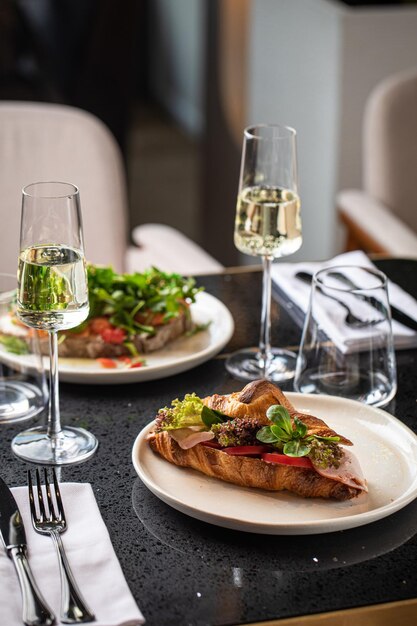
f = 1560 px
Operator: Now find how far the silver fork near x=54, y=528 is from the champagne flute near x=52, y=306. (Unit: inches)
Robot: ~7.1 in
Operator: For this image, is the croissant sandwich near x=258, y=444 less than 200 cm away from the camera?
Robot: yes
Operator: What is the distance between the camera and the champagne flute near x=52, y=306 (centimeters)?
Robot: ~125.0 cm
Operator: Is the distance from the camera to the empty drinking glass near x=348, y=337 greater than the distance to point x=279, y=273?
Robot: no
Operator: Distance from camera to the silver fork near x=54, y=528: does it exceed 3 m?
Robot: no
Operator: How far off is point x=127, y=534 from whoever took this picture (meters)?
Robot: ~1.197 m
